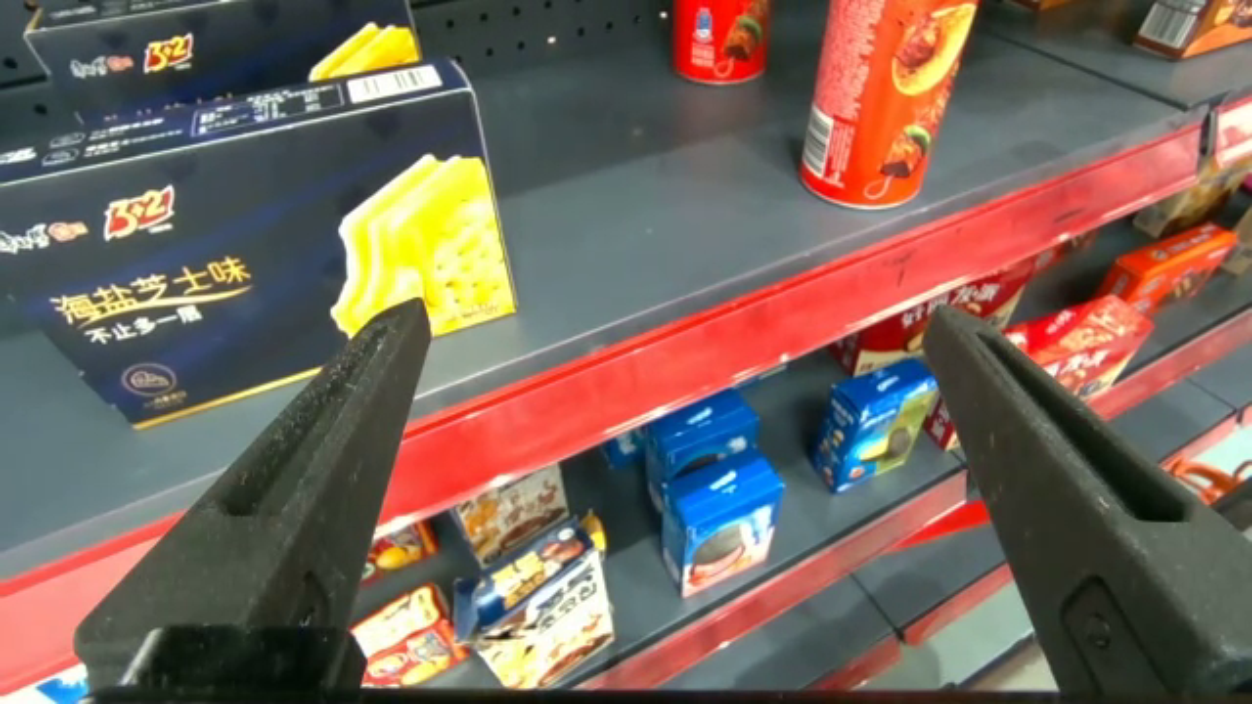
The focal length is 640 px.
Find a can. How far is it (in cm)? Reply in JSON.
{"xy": [893, 42], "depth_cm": 28.3}
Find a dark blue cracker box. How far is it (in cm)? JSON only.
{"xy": [724, 497], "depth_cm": 52.2}
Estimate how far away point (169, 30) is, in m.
0.29
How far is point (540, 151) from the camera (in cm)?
38.9
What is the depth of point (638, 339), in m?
0.28
